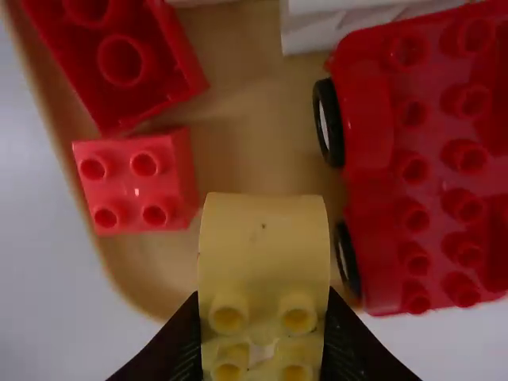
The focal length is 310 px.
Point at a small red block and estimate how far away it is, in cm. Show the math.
Location: (131, 181)
Edge pixels: (131, 137), (143, 231)
Span in the image = √((143 - 131)² + (231 - 137)²) = 95 px
True span ≈ 3.1 cm
Distance from the camera = focal length · true span / span in the image = 310 · 3.1 / 95 = 10.1 cm
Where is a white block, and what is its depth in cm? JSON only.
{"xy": [365, 17], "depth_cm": 8.3}
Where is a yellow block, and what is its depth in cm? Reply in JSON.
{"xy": [263, 257], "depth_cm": 7.3}
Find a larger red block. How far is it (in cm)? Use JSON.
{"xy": [128, 64], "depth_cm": 8.9}
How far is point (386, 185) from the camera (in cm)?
8.9
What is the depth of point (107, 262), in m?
0.129
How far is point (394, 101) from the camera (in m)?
0.082
